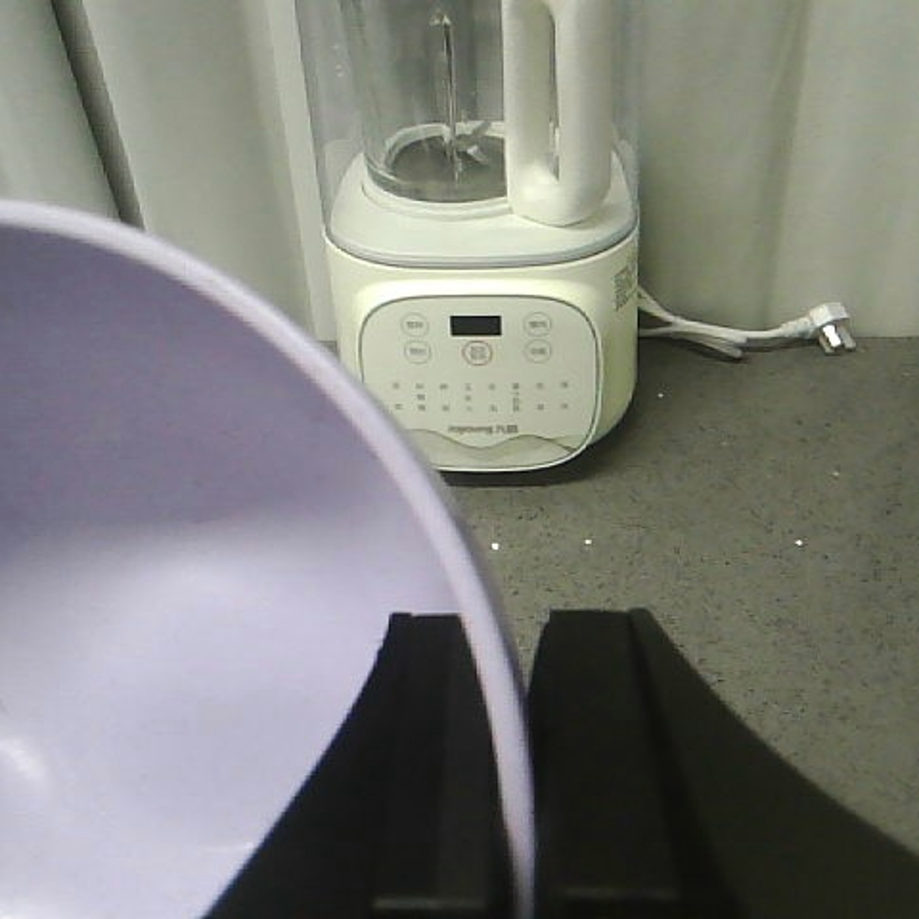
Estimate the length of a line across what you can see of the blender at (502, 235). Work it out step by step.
Physical size ≈ 18.7 cm
Opposite edges: (326, 235), (636, 235)
Size in pixels = 636 - 326 = 310 px
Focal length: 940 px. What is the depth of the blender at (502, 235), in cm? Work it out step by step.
Depth = focal length * physical size / size in pixels = 940 * 18.7 / 310 = 56.7 cm
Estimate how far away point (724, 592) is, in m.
0.560
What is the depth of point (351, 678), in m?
0.147
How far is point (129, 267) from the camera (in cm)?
11.5
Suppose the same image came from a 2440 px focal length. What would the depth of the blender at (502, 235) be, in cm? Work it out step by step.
Depth = focal length * physical size / size in pixels = 2440 * 18.7 / 310 = 147.2 cm
